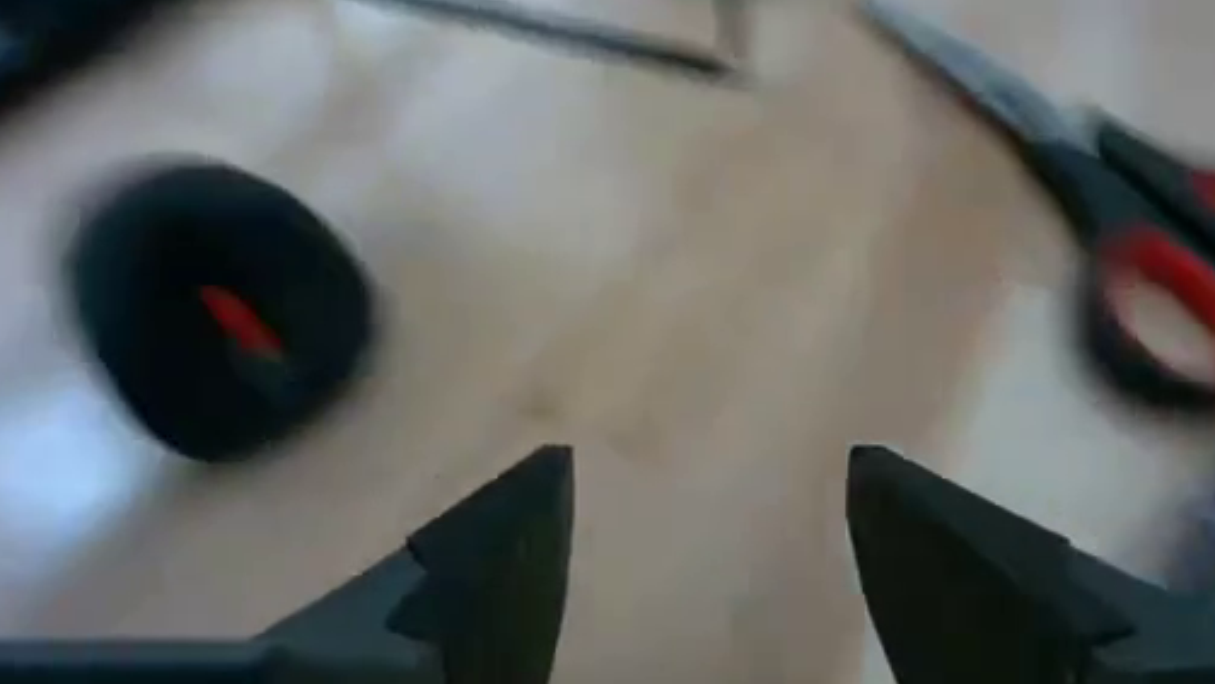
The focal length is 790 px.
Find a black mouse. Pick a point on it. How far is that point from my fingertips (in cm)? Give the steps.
Where the fingertips would meet: at (712, 478), depth ≈ 11.0 cm
Black mouse: at (223, 296), depth ≈ 18.0 cm
Ahead = object depth - fingertip depth = 18.0 - 11.0 = 7.0 cm
Right of the fingertips ≈ -10.7 cm
Down from the fingertips ≈ -3.0 cm
Distance = √(ahead² + right² + down²) = √(7.0² + (-10.7)² + (-3.0)²) = 13.1 cm
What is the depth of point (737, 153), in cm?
24.3
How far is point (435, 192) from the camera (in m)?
0.24
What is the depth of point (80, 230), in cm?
18.5
